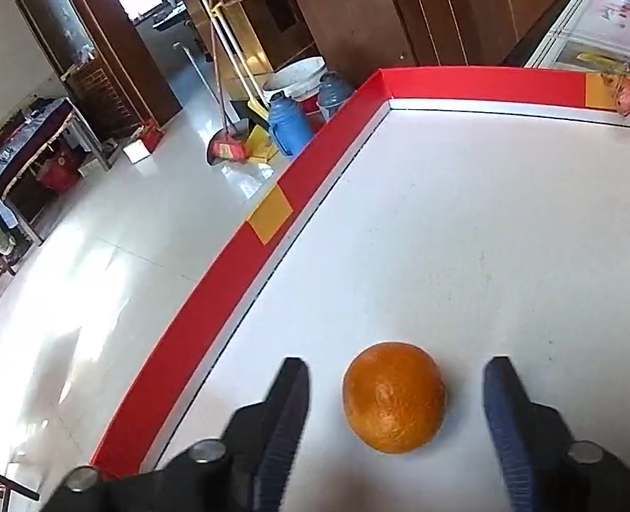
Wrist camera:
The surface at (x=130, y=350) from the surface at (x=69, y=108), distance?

My estimate is 2.43m.

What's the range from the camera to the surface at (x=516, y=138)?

Roughly 0.21m.

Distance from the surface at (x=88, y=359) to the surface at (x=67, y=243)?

Best guess: 1.29m.

